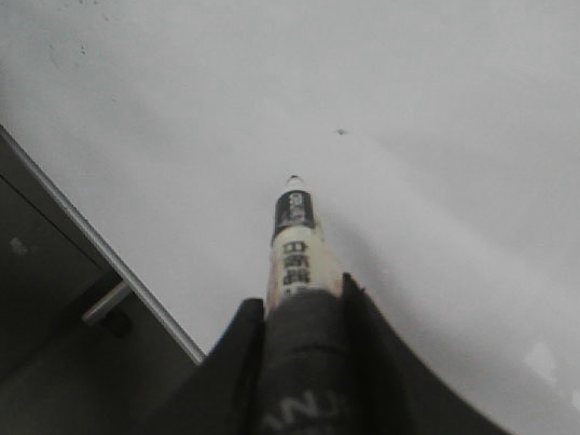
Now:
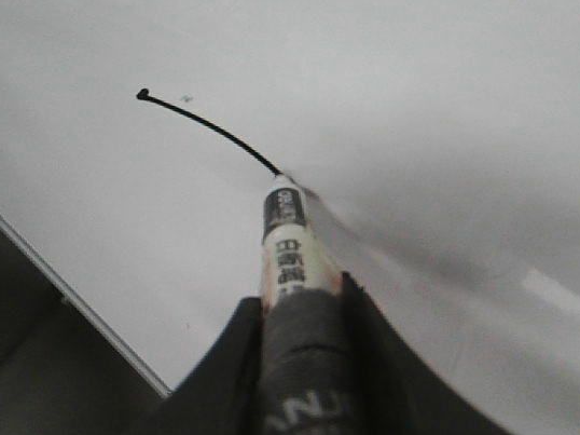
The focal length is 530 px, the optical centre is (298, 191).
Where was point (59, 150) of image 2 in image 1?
[204, 174]
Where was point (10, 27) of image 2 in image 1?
[192, 70]
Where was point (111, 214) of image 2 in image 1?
[241, 232]
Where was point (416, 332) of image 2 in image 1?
[537, 350]
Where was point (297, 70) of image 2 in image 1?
[469, 130]
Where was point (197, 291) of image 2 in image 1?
hidden
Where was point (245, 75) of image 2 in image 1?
[418, 129]
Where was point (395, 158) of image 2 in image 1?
[546, 203]
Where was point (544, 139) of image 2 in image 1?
out of view
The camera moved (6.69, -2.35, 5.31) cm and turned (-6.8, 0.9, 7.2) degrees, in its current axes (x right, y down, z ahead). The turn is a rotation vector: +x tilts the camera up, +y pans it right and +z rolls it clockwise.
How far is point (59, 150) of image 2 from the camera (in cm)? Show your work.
In image 1: (204, 174)
Lens distortion: small
Corrected for the turn = (204, 174) rotated by (6.8, -0.9, -7.2) degrees = (189, 123)
Disparity in x = 189 - 59 = 130 px
Pixels from centre = 189 - 298 = -109 px
Depth = (focal length * move right - pixels from centre * move ahead) / disparity = (530 * 6.69 - (-109) * 5.31) / 130 = (3545.7 - (-578.79)) / 130 = 4124.49 / 130 = 31.7 cm
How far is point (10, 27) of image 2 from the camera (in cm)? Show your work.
In image 1: (192, 70)
Lens distortion: small
Corrected for the turn = (192, 70) rotated by (6.8, -0.9, -7.2) degrees = (161, 17)
Disparity in x = 161 - 10 = 151 px
Pixels from centre = 161 - 298 = -137 px
Depth = (focal length * move right - pixels from centre * move ahead) / disparity = (530 * 6.69 - (-137) * 5.31) / 151 = (3545.7 - (-727.47)) / 151 = 4273.17 / 151 = 28.3 cm
